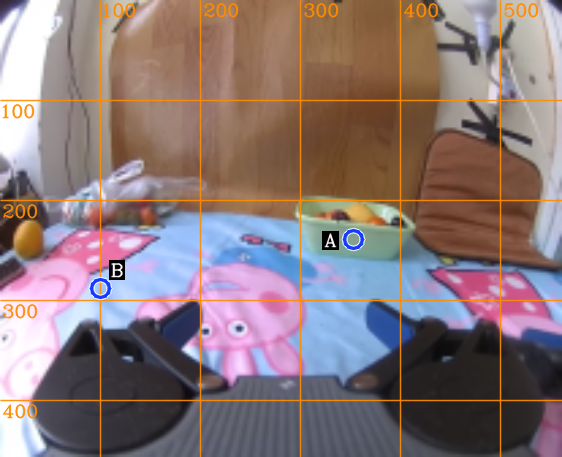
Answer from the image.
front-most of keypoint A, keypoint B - Keypoint B.
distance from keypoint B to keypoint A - 31.5 cm.
